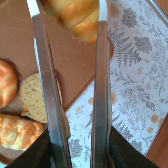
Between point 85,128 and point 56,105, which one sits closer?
point 56,105

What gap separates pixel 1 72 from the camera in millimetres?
256

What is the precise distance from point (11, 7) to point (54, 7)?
240mm

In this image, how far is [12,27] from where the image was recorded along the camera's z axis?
0.286m

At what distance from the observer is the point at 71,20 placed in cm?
12.5

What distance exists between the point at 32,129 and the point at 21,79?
10.8cm

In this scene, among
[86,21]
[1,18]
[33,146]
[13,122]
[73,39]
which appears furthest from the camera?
[73,39]

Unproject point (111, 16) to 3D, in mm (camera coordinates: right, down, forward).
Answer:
(79, -190, 391)

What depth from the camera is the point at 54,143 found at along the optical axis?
69mm

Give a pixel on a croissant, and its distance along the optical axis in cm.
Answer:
[76, 15], 12.1 cm

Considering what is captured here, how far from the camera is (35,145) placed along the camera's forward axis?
0.209 ft

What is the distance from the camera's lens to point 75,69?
337mm

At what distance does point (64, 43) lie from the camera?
32.9 cm

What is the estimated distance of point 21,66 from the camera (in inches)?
11.44

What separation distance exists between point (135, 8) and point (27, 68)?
14.55 inches

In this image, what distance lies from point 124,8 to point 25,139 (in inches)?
17.00

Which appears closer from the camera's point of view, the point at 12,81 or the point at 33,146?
the point at 33,146

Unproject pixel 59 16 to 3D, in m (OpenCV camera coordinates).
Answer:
(-0.022, -0.061, 0.122)
